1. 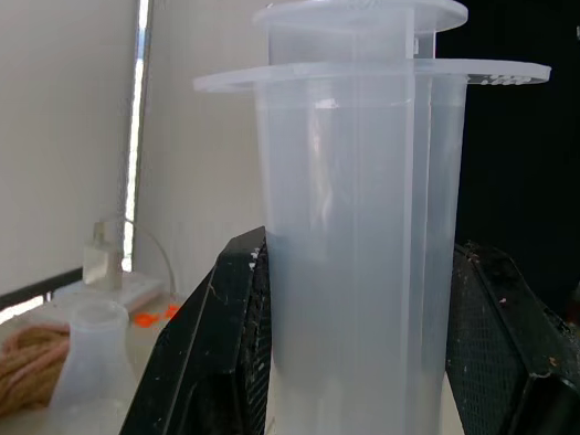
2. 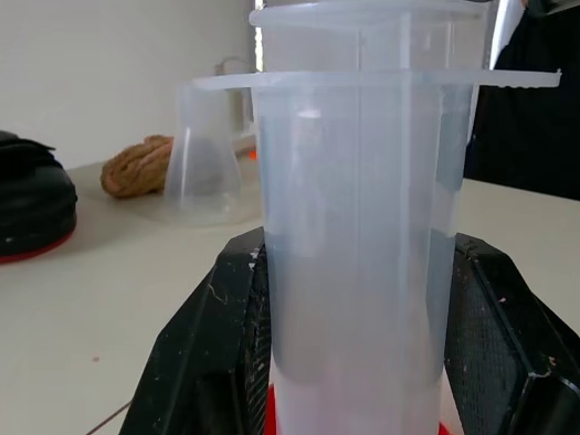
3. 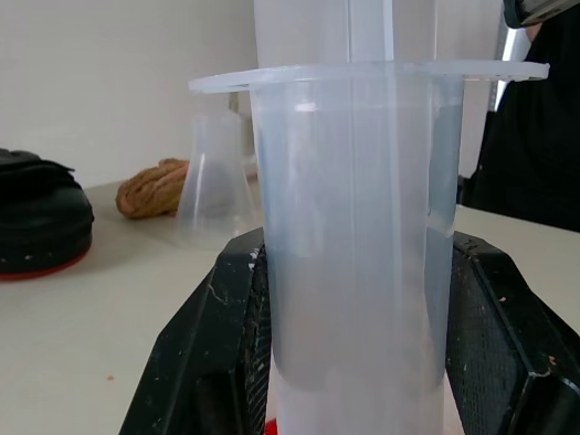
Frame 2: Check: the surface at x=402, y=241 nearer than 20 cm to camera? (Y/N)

Y

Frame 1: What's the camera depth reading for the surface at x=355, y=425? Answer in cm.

About 8.7 cm

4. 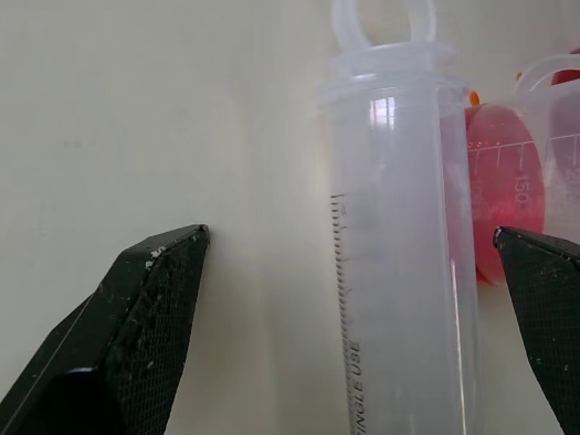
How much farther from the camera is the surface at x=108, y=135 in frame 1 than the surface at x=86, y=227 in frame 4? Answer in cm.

84.2 cm

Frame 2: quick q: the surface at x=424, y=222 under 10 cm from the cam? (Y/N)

Y

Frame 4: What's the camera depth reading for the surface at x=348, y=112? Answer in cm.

About 10.6 cm

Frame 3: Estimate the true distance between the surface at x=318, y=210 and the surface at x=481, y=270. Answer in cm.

About 2.9 cm

